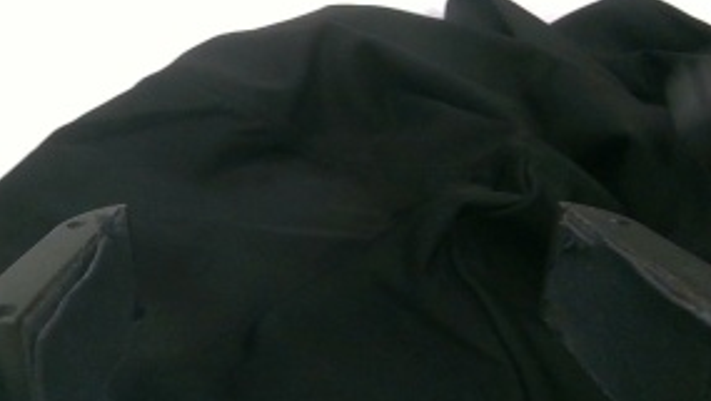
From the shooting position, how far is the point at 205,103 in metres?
0.184

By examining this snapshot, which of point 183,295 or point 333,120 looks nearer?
point 183,295

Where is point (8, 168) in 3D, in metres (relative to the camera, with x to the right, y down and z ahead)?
(-0.117, -0.011, 0.169)

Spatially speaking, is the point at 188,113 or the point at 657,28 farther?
the point at 657,28

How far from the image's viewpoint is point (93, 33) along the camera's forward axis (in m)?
0.219

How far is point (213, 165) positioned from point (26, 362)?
0.401 feet

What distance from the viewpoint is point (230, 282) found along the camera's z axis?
0.489ft

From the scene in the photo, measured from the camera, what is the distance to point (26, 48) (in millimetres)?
205

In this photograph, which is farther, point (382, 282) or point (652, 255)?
point (382, 282)

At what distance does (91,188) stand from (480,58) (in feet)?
0.537

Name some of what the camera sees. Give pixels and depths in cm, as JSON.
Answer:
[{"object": "cloth", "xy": [382, 153], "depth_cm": 20.0}]

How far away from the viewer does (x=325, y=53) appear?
21.3 centimetres

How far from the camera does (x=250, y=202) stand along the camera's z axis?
0.567 ft

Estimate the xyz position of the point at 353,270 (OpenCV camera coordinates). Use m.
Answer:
(-0.001, 0.021, 0.167)

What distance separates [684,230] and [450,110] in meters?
0.098

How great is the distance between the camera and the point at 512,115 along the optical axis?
0.219 metres

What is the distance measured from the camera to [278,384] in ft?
0.417

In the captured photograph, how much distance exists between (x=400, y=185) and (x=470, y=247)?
0.103 ft
